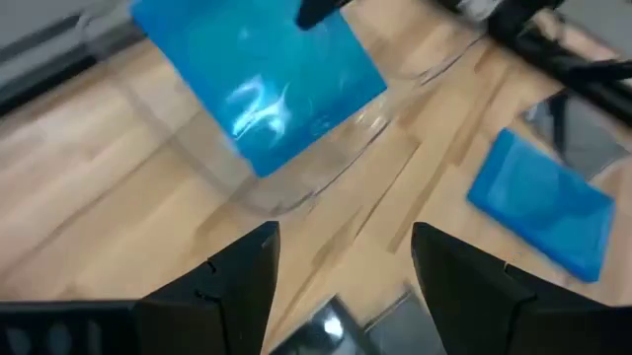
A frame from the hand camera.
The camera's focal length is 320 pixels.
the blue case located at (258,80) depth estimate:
26.8 cm
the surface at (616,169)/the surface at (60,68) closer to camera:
the surface at (60,68)
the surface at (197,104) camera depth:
40.7 cm
